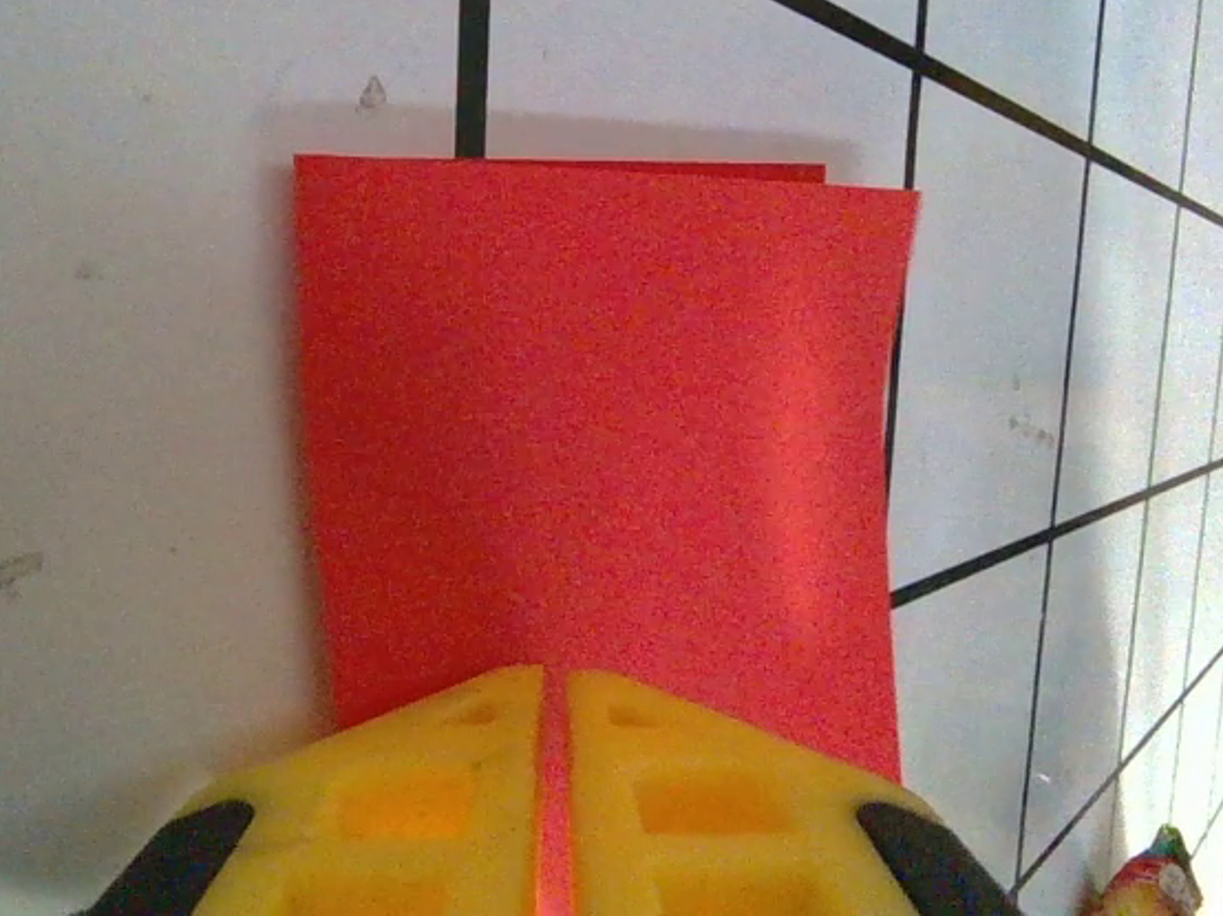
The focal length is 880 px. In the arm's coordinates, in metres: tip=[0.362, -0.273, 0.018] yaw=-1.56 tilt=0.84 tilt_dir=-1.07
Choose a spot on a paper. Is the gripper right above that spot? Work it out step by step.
Paper: at (599, 477)
Where the gripper would land: (497, 684)
Gap right in the image: about 0.010 m
Gap up in the image: about 0.023 m
Image right, in the arm's axes = (cos(yaw), sin(yaw)) = (cos(-1.56), sin(-1.56)) = (0.011, -1.000)
Image up, in the arm's axes = (-sin(yaw), cos(yaw)) = (1.000, 0.011)
Move = gap right * image right + gap up * image up = 0.010 * (0.011, -1.000) + 0.023 * (1.000, 0.011) = (0.023, -0.010) m
Goal = tip + move = (0.362, -0.273) + (0.023, -0.010) = (0.385, -0.283) m
Length of the move = sqrt(0.023^2 + (-0.010)^2) = 0.025 m
Lined up (within 0.02 m)? 0.025 >= 0.02, so no
